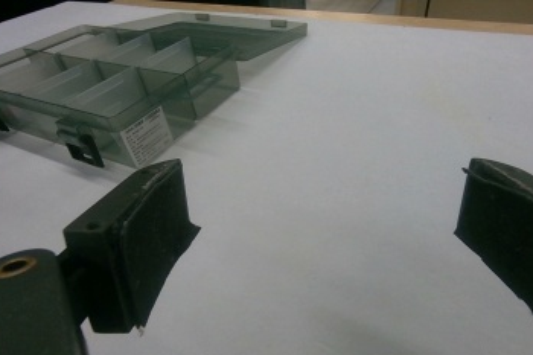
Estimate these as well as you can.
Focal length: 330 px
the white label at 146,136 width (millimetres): 32
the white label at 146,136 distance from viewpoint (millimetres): 215
